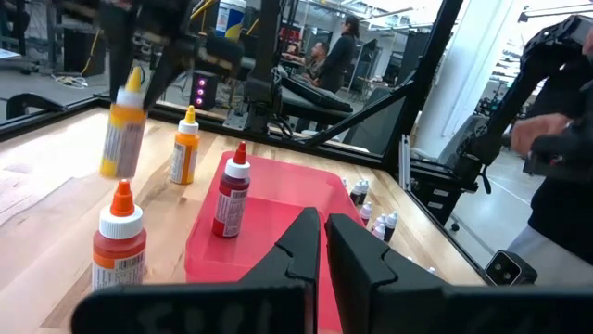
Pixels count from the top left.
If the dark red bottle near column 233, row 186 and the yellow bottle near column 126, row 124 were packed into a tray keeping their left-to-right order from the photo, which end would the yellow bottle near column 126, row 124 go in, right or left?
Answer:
Left
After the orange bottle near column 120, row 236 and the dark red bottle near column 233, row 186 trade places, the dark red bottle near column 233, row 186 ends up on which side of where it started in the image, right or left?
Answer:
Left
